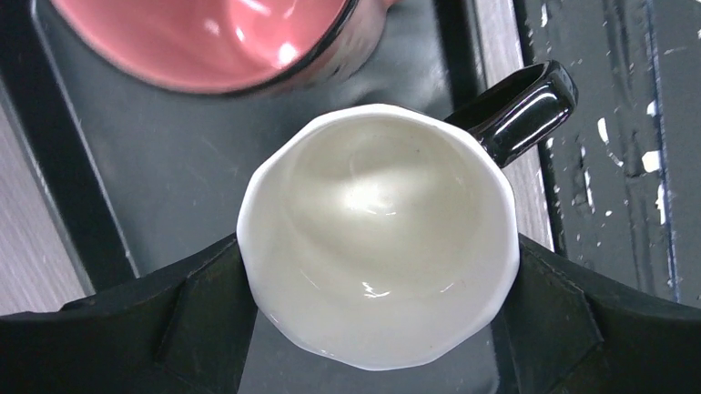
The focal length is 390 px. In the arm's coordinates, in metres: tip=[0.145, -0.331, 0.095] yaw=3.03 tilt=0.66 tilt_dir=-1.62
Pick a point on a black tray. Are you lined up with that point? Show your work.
Black tray: at (148, 154)
Going straight down, the gripper lands at: (379, 233)
Error right in the picture ≈ -0.139 m
Error up in the picture ≈ 0.020 m
Picture right, in the arm's axes = (cos(yaw), sin(yaw)) = (cos(3.03), sin(3.03)) = (-0.994, 0.111)
Picture up, in the arm's axes = (-sin(yaw), cos(yaw)) = (-0.111, -0.994)
Move = error right * picture right + error up * picture up = -0.139 * (-0.994, 0.111) + 0.020 * (-0.111, -0.994) = (0.136, -0.035) m
Goal = tip + move = (0.145, -0.331) + (0.136, -0.035) = (0.281, -0.366) m
Distance to move = sqrt(0.136^2 + (-0.035)^2) = 0.140 m
Lined up (within 0.02 m)? 0.140 >= 0.02, so no
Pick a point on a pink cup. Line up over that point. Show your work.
Pink cup: at (293, 33)
Going straight down, the gripper lands at: (379, 233)
Error right in the picture ≈ -0.049 m
Error up in the picture ≈ 0.084 m
Picture right, in the arm's axes = (cos(yaw), sin(yaw)) = (cos(3.03), sin(3.03)) = (-0.994, 0.111)
Picture up, in the arm's axes = (-sin(yaw), cos(yaw)) = (-0.111, -0.994)
Move = error right * picture right + error up * picture up = -0.049 * (-0.994, 0.111) + 0.084 * (-0.111, -0.994) = (0.039, -0.089) m
Goal = tip + move = (0.145, -0.331) + (0.039, -0.089) = (0.184, -0.420) m
Distance to move = sqrt(0.039^2 + (-0.089)^2) = 0.097 m
Lined up already (within 0.02 m)? 0.097 >= 0.02, so no
